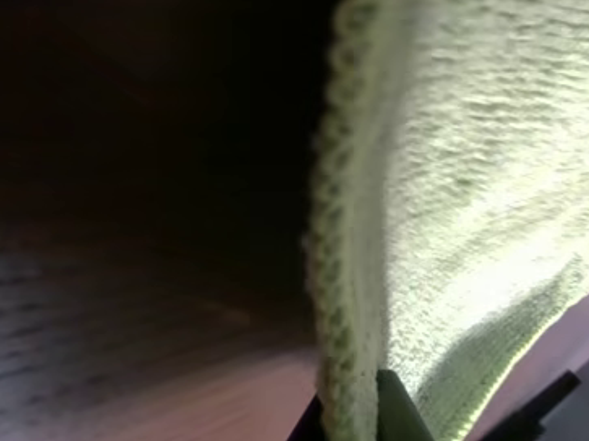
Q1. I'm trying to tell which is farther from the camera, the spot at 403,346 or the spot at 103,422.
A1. spot at 403,346

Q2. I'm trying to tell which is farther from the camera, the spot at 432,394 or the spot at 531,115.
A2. spot at 432,394

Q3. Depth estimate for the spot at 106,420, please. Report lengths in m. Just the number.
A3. 0.072

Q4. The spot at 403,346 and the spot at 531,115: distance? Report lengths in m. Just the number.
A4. 0.058

